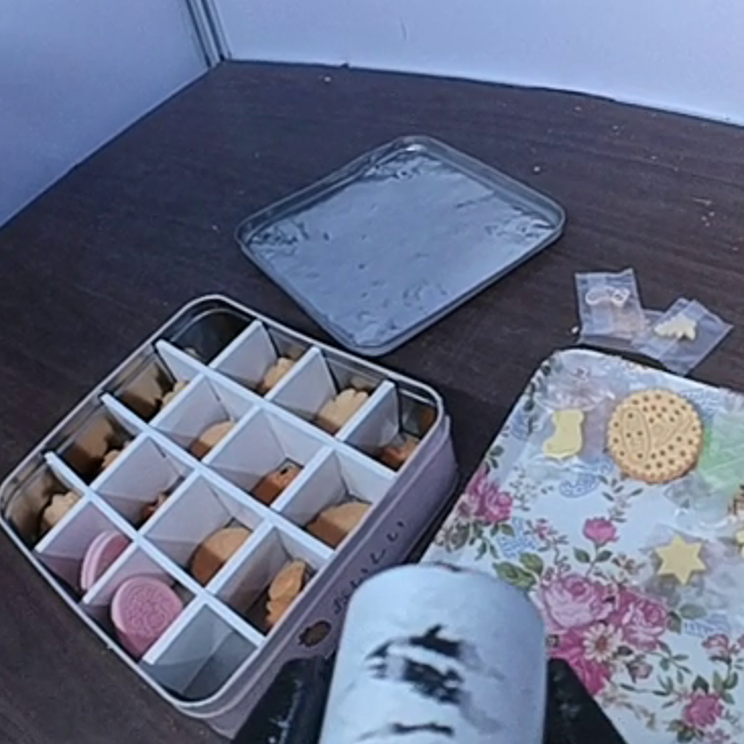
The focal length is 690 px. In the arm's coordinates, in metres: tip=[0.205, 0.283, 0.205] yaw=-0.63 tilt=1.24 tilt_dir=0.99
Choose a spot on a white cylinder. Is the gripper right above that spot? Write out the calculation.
White cylinder: pixel (436, 710)
Going straight down, the gripper lands at: (428, 689)
Gap right in the picture ≈ 0.006 m
Gap up in the picture ≈ -0.012 m
Picture right, in the arm's axes = (cos(yaw), sin(yaw)) = (cos(-0.63), sin(-0.63)) = (0.808, -0.589)
Picture up, in the arm's axes = (-sin(yaw), cos(yaw)) = (0.589, 0.808)
Move = gap right · picture right + gap up · picture up = 0.006 · (0.808, -0.589) + (-0.012) · (0.589, 0.808) = (-0.002, -0.013) m
Goal = tip + move = (0.205, 0.283) + (-0.002, -0.013) = (0.203, 0.270) m
Length of the move = √((-0.002)² + (-0.013)²) = 0.013 m
Lined up (within 0.02 m)? 0.013 < 0.02, so yes
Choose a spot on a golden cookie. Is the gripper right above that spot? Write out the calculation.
Golden cookie: pixel (657, 431)
Going straight down, the gripper lands at: (428, 689)
Gap right in the picture ≈ 0.088 m
Gap up in the picture ≈ 0.167 m
Picture right, in the arm's axes = (cos(yaw), sin(yaw)) = (cos(-0.63), sin(-0.63)) = (0.808, -0.589)
Picture up, in the arm's axes = (-sin(yaw), cos(yaw)) = (0.589, 0.808)
Move = gap right · picture right + gap up · picture up = 0.088 · (0.808, -0.589) + 0.167 · (0.589, 0.808) = (0.169, 0.083) m
Goal = tip + move = (0.205, 0.283) + (0.169, 0.083) = (0.374, 0.366) m
Length of the move = √(0.169² + 0.083²) = 0.188 m
Lined up (within 0.02 m)? 0.188 ≥ 0.02, so no
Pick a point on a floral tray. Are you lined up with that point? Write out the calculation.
Floral tray: pixel (742, 700)
Going straight down, the gripper lands at: (428, 689)
Gap right in the picture ≈ 0.103 m
Gap up in the picture ≈ 0.034 m
Picture right, in the arm's axes = (cos(yaw), sin(yaw)) = (cos(-0.63), sin(-0.63)) = (0.808, -0.589)
Picture up, in the arm's axes = (-sin(yaw), cos(yaw)) = (0.589, 0.808)
Move = gap right · picture right + gap up · picture up = 0.103 · (0.808, -0.589) + 0.034 · (0.589, 0.808) = (0.103, -0.033) m
Goal = tip + move = (0.205, 0.283) + (0.103, -0.033) = (0.308, 0.250) m
Length of the move = √(0.103² + (-0.033)²) = 0.108 m
Lined up (within 0.02 m)? 0.108 ≥ 0.02, so no
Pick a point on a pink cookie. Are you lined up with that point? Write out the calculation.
Pink cookie: pixel (147, 604)
Going straight down, the gripper lands at: (428, 689)
Gap right in the picture ≈ -0.152 m
Gap up in the picture ≈ 0.087 m
Picture right, in the arm's axes = (cos(yaw), sin(yaw)) = (cos(-0.63), sin(-0.63)) = (0.808, -0.589)
Picture up, in the arm's axes = (-sin(yaw), cos(yaw)) = (0.589, 0.808)
Move = gap right · picture right + gap up · picture up = -0.152 · (0.808, -0.589) + 0.087 · (0.589, 0.808) = (-0.072, 0.160) m
Goal = tip + move = (0.205, 0.283) + (-0.072, 0.160) = (0.133, 0.443) m
Length of the move = √((-0.072)² + 0.160²) = 0.175 m
Lined up (within 0.02 m)? 0.175 ≥ 0.02, so no
